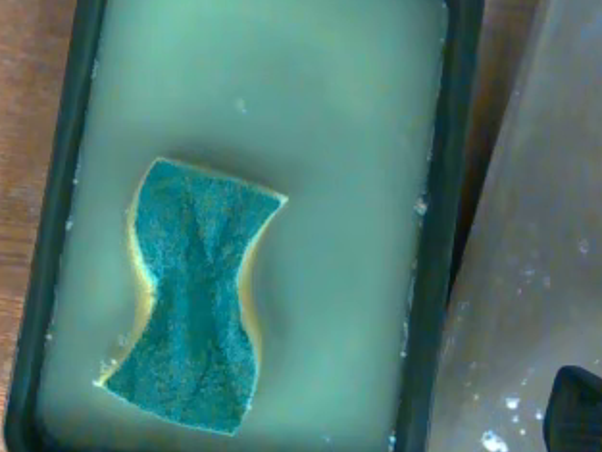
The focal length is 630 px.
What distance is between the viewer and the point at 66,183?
286 millimetres

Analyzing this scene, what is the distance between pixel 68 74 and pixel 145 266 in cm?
9.5

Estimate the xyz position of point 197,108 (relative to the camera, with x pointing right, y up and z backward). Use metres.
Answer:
(-0.053, 0.059, -0.309)

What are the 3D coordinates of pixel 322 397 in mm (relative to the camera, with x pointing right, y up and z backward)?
(9, -83, -312)

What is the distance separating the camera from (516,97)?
34.1 centimetres

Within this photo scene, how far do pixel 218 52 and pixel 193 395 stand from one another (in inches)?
6.56

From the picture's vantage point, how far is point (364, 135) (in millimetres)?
320

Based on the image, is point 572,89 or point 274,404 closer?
point 274,404

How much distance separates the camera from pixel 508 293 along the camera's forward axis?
0.340 m

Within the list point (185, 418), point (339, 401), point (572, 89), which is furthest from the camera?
point (572, 89)

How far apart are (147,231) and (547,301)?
8.31 inches

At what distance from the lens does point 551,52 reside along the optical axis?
346mm

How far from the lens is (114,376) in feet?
0.919

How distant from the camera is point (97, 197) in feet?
0.981

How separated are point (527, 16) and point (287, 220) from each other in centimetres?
17.4

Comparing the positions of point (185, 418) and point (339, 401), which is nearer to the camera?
point (185, 418)

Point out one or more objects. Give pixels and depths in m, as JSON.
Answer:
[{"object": "teal sponge", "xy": [195, 291], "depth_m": 0.287}]

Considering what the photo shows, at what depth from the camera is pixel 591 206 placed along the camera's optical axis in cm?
34.8
